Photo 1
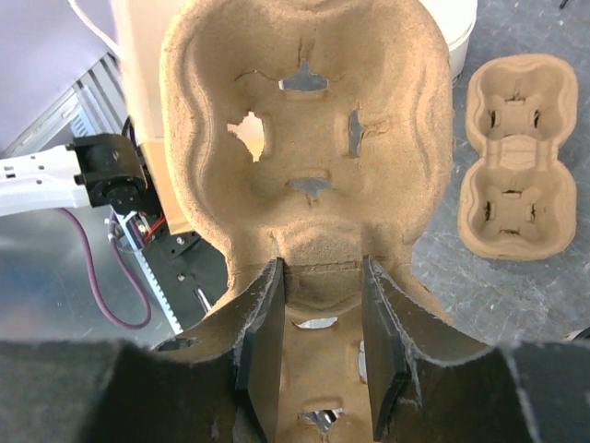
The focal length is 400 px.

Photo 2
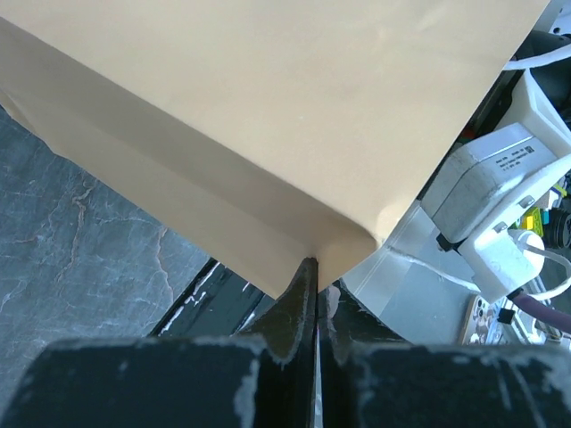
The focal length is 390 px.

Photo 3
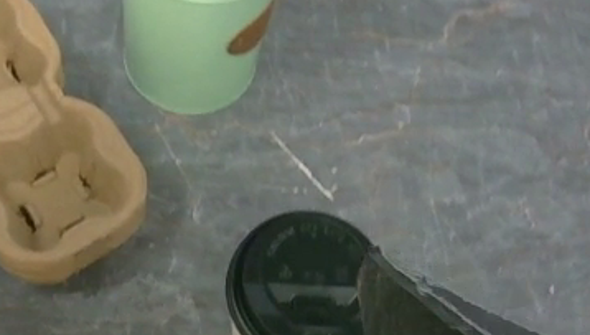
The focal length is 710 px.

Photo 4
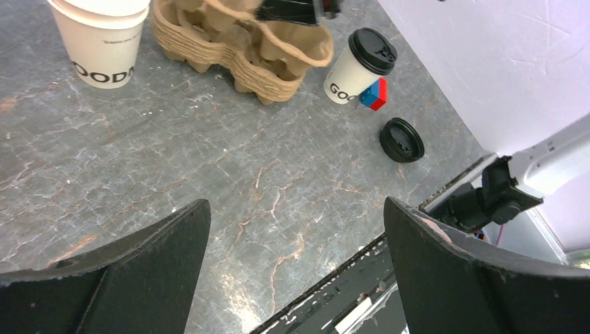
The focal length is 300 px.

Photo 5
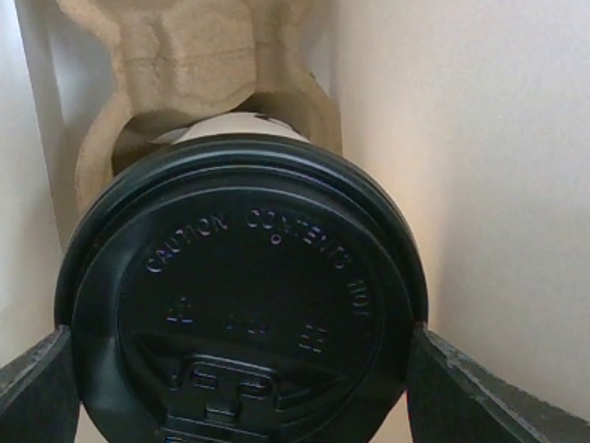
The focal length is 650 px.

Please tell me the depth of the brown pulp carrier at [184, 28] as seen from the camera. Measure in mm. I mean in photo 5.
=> 202
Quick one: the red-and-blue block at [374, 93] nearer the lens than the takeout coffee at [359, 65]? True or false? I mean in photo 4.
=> False
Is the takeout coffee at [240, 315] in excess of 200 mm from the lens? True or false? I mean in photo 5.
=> False
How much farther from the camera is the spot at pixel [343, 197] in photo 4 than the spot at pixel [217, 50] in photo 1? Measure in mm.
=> 325
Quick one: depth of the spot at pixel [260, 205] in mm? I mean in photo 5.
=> 133
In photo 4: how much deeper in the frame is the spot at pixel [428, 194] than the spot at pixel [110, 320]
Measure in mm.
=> 508
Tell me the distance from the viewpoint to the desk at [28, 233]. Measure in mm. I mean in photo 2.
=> 283
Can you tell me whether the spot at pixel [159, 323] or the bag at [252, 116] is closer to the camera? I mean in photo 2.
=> bag at [252, 116]
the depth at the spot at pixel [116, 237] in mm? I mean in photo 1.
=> 645
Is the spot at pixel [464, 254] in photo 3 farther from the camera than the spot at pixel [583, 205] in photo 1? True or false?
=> True
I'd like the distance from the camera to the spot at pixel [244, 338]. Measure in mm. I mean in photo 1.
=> 79
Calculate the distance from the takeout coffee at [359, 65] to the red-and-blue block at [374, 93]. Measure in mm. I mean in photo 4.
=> 115
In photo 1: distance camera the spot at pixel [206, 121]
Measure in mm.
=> 145
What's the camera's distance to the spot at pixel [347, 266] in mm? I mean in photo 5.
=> 138
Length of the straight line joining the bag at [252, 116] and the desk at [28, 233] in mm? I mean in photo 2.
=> 238
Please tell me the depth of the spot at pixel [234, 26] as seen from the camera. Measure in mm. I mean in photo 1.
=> 146
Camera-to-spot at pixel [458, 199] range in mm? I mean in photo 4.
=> 555
